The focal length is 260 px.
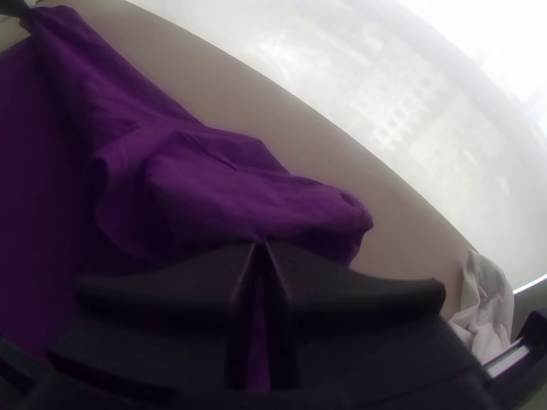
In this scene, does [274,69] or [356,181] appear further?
[274,69]

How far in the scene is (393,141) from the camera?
0.401 metres

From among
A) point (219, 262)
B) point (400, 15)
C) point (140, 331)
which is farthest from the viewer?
point (400, 15)

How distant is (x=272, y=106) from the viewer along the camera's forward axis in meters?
0.331

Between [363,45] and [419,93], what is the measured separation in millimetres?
141

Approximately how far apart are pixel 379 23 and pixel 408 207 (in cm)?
34.2

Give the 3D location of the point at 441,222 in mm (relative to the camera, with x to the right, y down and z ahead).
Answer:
(259, 34, 344)

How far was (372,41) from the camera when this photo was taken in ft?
1.277

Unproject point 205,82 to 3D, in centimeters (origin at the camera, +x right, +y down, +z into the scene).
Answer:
(-9.1, -16.2, 31.2)

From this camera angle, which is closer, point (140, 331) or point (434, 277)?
point (140, 331)

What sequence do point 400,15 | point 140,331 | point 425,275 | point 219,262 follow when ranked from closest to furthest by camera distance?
point 140,331 < point 219,262 < point 425,275 < point 400,15

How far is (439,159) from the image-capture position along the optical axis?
1.448 ft

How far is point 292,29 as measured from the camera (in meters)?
0.426

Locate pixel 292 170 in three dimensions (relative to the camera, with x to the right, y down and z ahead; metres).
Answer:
(0.021, -0.038, 0.289)

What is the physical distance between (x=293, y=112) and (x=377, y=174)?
14.4 centimetres

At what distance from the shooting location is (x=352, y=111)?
1.315 ft

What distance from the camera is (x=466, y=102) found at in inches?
14.62

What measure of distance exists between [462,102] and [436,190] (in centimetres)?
18.7

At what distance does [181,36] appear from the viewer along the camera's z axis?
0.353 m

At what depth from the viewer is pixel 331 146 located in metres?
0.332

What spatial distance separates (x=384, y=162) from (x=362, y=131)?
2.37 inches

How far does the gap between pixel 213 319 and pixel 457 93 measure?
54.0 centimetres
